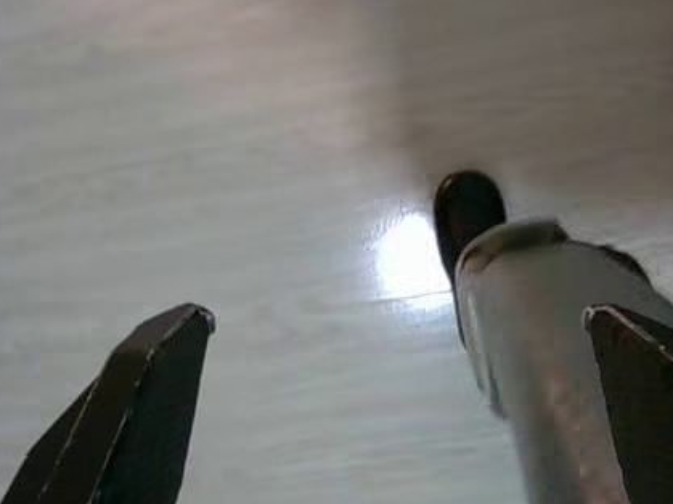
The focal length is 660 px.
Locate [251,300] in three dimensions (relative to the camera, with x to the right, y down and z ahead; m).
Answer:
(-0.082, 0.046, 0.639)

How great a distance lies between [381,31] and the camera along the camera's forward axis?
568 mm

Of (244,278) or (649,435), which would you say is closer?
(649,435)

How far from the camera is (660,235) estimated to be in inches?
23.08

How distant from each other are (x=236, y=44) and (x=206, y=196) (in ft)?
0.47

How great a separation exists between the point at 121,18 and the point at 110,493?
58.9cm

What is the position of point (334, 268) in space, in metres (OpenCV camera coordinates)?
(-0.001, 0.015, 0.626)

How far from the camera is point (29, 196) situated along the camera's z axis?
2.055ft

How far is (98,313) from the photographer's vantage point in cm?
64.9

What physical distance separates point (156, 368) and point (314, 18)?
53.4cm

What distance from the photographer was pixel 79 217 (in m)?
0.63

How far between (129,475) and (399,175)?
53.7cm

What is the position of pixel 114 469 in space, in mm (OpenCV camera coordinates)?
(-24, 24, 73)

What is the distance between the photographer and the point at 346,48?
57.4 centimetres

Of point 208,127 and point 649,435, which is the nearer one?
point 649,435

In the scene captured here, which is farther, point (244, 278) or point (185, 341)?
point (244, 278)

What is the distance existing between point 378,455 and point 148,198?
1.124ft

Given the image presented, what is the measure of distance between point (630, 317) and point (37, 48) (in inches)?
24.36

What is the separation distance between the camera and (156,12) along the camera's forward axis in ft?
1.91

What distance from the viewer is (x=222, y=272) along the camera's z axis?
2.075ft

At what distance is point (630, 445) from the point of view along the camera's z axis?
0.323ft
